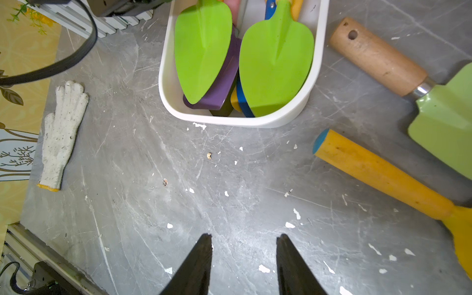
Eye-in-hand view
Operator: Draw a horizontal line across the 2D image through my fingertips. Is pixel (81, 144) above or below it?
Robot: In the 2D image, pixel (81, 144) is above the fingertips.
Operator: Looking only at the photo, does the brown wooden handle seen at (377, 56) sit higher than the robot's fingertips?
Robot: Yes.
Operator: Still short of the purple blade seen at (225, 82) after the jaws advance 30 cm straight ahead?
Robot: no
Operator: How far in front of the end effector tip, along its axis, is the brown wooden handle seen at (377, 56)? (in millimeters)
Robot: 93 mm along the approach axis.
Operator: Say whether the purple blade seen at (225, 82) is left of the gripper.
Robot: yes
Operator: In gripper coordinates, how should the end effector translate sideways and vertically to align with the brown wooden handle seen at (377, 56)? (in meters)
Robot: It's 0.114 m right and 0.090 m up in the gripper's frame.
